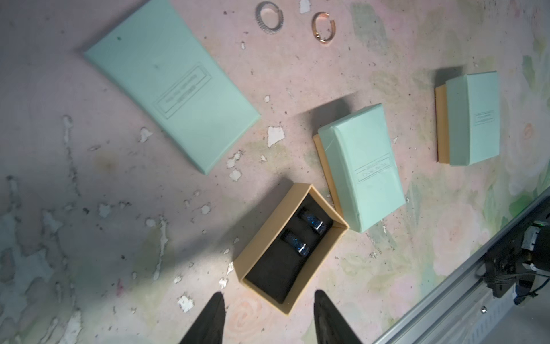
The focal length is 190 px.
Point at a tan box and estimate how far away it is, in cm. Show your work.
Position in the image: (272, 228)
Edge pixels: (264, 224), (320, 265)
Apparent size = sqrt((320 - 264)^2 + (265 - 224)^2) = 69 px
Physical size ≈ 5.0 cm
Depth = focal length * physical size / apparent size = 190 * 5.0 / 69 = 13.8 cm
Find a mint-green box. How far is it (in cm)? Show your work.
Position in the image: (356, 141)
Edge pixels: (349, 115), (379, 220)
Apparent size = sqrt((379 - 349)^2 + (220 - 115)^2) = 109 px
Physical size ≈ 7.9 cm
Depth = focal length * physical size / apparent size = 190 * 7.9 / 109 = 13.8 cm
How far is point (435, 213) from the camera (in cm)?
22.1
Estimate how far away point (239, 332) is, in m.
0.149
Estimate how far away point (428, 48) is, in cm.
19.3
